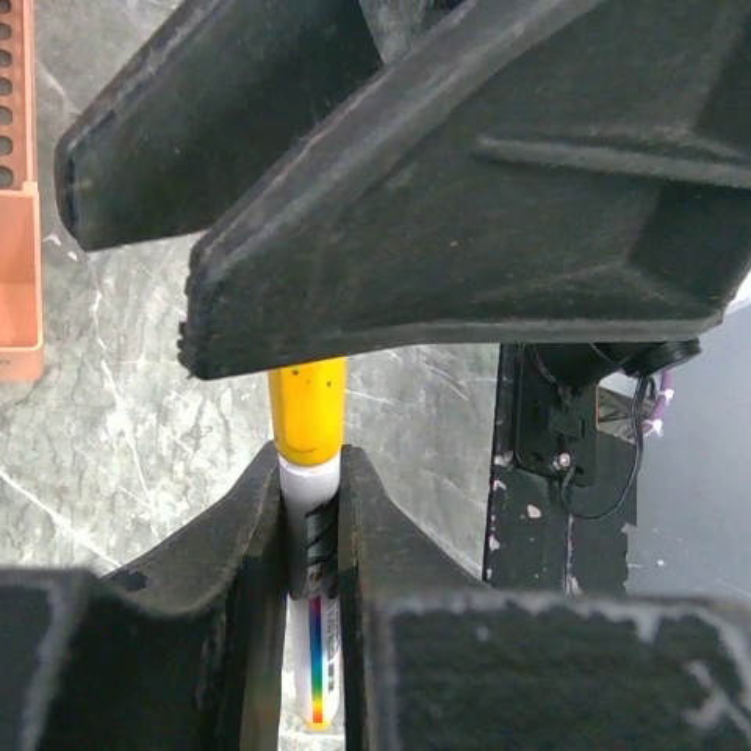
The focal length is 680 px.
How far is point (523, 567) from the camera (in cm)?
45.1
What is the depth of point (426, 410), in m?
0.471
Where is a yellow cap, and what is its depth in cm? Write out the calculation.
Pixel: (309, 412)
Edges: (272, 417), (345, 412)
Apparent size = √((345 − 272)² + (417 − 412)²) = 73 px
Physical size ≈ 1.1 cm
Distance = focal length × physical size ÷ apparent size = 680 × 1.1 ÷ 73 = 10.2 cm
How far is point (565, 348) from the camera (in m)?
0.485
